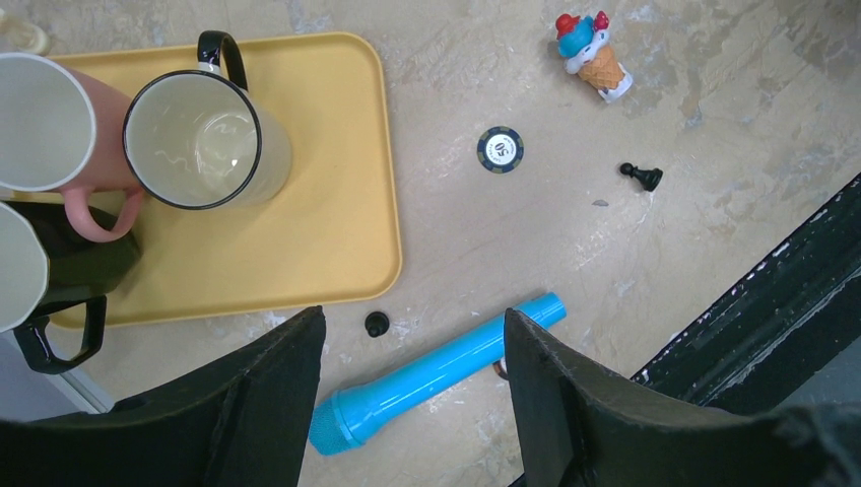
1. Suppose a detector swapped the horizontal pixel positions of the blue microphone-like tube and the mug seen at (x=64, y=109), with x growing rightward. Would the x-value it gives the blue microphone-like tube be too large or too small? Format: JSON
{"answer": "too small"}
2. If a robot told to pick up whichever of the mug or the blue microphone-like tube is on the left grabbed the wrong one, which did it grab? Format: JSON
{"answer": "the blue microphone-like tube"}
